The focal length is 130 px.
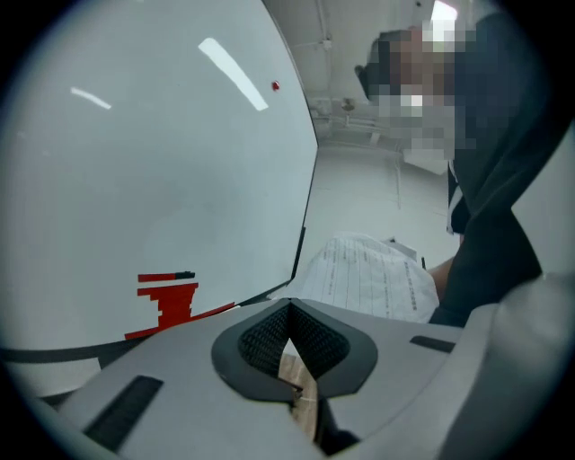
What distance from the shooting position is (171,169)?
0.14 m

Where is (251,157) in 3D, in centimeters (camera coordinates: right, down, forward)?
(-8.7, -17.3, 29.4)

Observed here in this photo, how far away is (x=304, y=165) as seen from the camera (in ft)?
2.12

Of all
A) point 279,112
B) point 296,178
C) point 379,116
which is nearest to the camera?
point 279,112

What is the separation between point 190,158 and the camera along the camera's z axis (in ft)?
0.55

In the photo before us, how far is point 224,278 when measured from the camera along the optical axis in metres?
0.29

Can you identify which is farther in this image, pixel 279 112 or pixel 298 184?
pixel 298 184

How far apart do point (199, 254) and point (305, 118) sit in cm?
72.2

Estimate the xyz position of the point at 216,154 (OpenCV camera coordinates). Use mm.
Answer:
(-128, -135, 208)

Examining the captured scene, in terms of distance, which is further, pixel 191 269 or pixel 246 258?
pixel 246 258

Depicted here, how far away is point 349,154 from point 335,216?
125.5 cm

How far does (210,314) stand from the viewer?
0.833ft

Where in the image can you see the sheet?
(373, 278)

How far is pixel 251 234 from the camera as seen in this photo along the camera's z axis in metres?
0.36

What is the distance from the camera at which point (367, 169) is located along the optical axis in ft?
7.05

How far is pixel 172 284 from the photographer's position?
0.17m

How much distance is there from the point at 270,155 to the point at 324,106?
83.35 inches

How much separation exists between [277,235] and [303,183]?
340 millimetres
